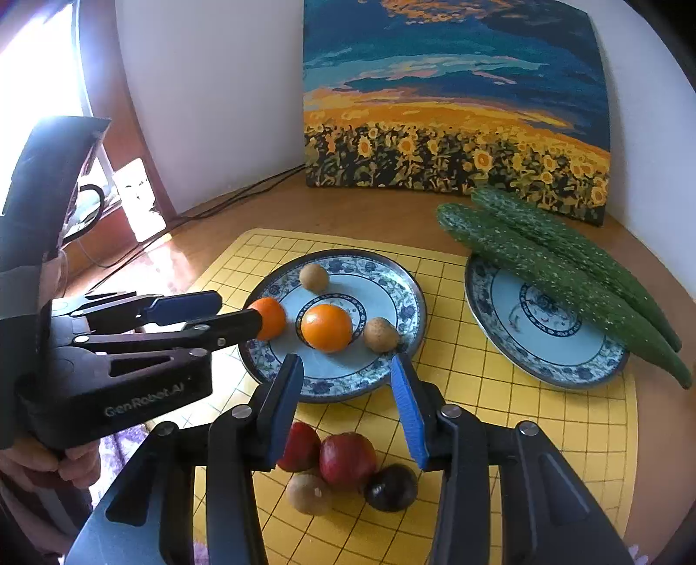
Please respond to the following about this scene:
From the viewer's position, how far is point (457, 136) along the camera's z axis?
0.302 metres

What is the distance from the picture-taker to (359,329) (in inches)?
7.87

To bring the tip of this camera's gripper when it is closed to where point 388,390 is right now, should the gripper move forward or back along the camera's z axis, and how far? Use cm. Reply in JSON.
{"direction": "forward", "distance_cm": 3.8}

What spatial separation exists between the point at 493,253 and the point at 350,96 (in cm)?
31.3

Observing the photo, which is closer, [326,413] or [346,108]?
[326,413]

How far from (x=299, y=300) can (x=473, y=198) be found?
0.659 feet

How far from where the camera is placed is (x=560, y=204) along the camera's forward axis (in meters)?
0.282

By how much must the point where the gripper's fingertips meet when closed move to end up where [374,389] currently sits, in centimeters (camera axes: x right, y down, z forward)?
(1.5, 2.2, 2.3)

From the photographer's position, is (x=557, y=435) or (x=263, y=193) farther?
(x=263, y=193)

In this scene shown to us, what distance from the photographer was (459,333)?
0.620 feet

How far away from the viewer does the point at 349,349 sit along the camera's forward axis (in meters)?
0.189

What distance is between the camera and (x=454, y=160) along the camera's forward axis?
0.319 m

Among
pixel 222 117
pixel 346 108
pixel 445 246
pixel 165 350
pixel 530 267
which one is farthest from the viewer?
pixel 222 117

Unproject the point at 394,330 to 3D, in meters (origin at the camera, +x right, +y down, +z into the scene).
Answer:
(0.030, 0.026, 0.173)

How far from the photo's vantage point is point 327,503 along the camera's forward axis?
0.345 feet

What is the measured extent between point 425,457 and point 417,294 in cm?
14.8

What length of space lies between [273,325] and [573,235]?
0.863ft

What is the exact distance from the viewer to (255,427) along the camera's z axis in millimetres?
72

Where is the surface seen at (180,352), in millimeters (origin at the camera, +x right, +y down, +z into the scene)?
(-65, 24, 87)

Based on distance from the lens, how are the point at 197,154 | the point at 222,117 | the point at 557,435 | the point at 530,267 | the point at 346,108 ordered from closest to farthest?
the point at 557,435 → the point at 530,267 → the point at 346,108 → the point at 222,117 → the point at 197,154

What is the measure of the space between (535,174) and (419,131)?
0.178 meters

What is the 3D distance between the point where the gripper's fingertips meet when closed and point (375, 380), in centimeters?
4.0

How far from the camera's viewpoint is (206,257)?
1.045 feet

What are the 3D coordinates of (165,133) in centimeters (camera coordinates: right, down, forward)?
(-34.3, -29.6, 34.8)

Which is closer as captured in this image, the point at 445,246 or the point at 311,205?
the point at 445,246

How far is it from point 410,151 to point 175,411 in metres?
0.410

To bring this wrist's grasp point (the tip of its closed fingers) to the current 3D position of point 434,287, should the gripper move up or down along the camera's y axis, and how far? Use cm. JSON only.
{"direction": "up", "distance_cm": 4.0}
